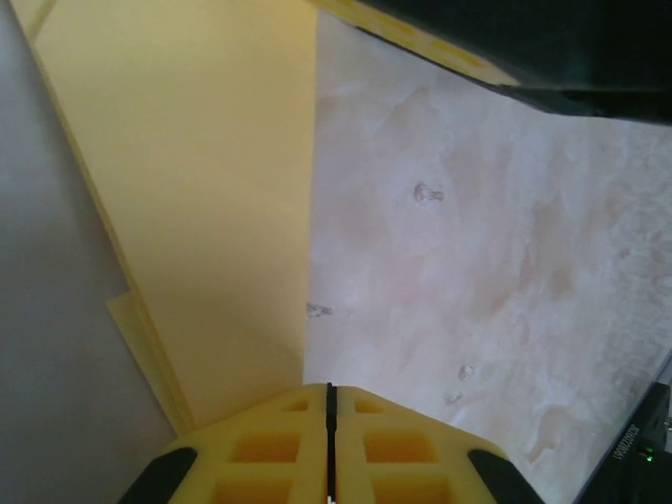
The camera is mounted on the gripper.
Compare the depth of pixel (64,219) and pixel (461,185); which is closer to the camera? Pixel (64,219) is closest.
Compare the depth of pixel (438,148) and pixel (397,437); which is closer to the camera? Pixel (397,437) is closest.
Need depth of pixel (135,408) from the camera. Pixel (135,408) sits about 3.1 inches away.
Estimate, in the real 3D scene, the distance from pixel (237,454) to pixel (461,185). Roughly 4.3 inches.
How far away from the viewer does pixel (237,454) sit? About 2.7 inches from the camera.
